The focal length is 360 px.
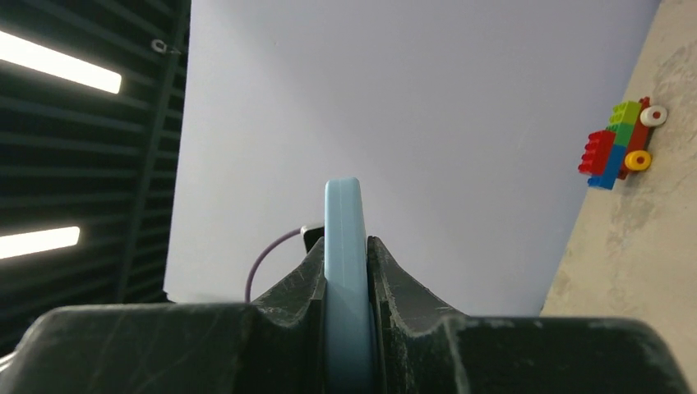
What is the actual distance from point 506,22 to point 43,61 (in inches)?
86.66

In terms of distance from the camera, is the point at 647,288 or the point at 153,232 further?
the point at 153,232

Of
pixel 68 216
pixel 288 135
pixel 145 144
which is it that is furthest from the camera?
pixel 145 144

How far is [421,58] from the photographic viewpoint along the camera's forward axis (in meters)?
0.722

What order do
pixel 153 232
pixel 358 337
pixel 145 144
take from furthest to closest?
pixel 153 232
pixel 145 144
pixel 358 337

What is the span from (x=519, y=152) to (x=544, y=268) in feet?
0.786

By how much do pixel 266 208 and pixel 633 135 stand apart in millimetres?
714

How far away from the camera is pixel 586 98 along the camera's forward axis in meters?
0.662

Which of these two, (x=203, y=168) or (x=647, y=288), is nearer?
(x=647, y=288)

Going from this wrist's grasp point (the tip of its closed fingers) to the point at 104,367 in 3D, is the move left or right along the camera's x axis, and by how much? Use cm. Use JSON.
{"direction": "left", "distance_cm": 2.0}

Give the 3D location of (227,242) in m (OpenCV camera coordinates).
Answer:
(-0.328, 0.104, 0.913)

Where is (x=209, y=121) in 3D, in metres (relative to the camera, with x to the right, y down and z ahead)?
(-0.358, -0.196, 0.871)

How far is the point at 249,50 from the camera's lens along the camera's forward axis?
810mm

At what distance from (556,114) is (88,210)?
2.633 m

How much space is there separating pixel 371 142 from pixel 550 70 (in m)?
0.370

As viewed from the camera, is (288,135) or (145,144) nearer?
(288,135)

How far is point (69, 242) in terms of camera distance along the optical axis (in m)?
2.151

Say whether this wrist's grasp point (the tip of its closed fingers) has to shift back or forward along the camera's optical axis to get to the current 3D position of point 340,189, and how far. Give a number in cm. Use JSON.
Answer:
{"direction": "back", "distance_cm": 2.9}

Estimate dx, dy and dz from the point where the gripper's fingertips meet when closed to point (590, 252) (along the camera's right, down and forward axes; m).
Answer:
(0.377, 0.054, 0.415)

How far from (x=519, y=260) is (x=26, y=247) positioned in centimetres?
248.5

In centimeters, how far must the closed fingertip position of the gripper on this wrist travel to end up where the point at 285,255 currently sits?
77.6

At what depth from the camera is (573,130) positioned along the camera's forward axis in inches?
26.46

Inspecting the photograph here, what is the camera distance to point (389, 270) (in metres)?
0.104

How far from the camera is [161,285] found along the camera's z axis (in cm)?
307.0

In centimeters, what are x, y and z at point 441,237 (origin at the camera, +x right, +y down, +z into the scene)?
(18.2, 7.5, 75.1)

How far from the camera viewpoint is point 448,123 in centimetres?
72.4

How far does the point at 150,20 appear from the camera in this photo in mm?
2265
